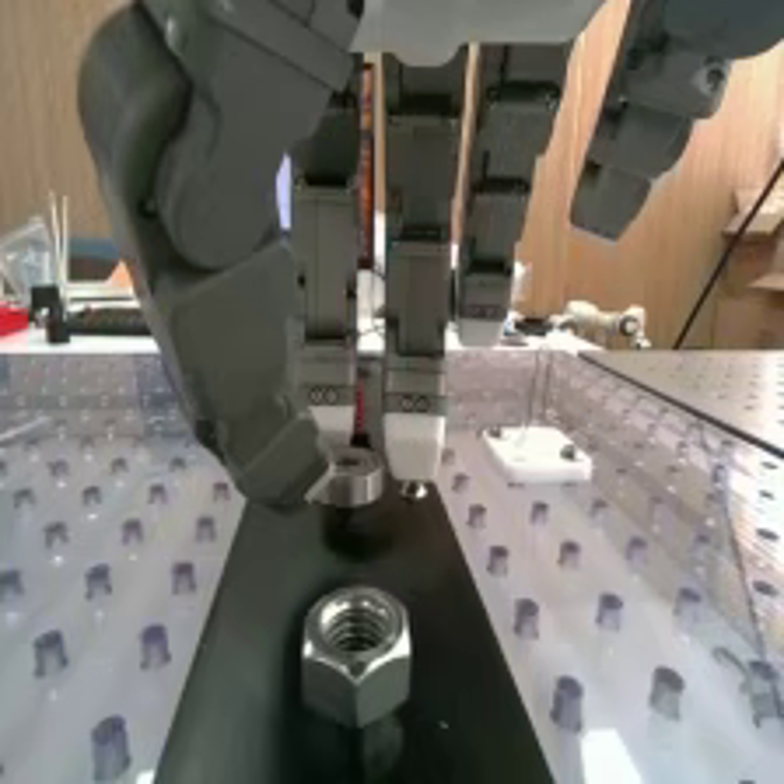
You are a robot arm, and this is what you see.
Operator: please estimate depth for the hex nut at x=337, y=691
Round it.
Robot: 3 in.
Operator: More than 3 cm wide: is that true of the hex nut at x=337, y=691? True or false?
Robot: False.
